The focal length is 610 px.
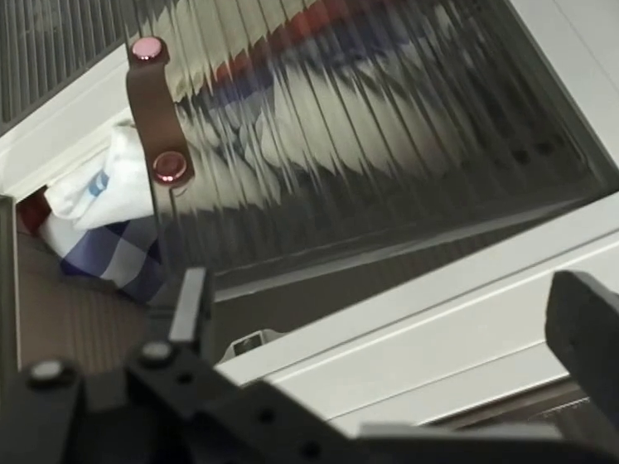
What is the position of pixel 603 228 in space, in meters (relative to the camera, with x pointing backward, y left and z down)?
(-0.264, -0.122, -0.002)

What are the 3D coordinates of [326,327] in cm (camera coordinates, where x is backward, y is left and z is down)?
(-29.8, -0.8, 4.6)

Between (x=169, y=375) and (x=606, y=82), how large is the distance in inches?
10.12

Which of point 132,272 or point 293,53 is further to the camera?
point 132,272

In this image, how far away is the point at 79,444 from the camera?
95mm

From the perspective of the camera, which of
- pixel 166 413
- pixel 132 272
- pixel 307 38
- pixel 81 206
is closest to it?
pixel 166 413

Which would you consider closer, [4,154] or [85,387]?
[85,387]

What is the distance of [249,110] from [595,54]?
0.702 ft

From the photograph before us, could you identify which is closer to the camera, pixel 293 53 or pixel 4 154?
pixel 293 53

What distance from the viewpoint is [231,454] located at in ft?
0.294

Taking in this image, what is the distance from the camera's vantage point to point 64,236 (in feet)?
1.641

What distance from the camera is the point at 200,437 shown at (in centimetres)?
9.5

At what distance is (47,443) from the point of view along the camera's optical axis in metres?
0.089

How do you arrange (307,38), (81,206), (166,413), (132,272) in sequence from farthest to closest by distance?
(132,272)
(81,206)
(307,38)
(166,413)

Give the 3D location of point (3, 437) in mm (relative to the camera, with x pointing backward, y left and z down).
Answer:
(-90, 46, 31)

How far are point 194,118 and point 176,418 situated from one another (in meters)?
0.355

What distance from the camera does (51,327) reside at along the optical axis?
50.2 centimetres

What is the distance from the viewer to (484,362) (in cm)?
26.7

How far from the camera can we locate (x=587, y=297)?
0.149 m

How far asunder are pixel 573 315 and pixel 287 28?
308 millimetres

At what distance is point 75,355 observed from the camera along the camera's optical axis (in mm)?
516

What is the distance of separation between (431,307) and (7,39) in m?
0.453

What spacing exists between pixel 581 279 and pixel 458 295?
0.125 metres
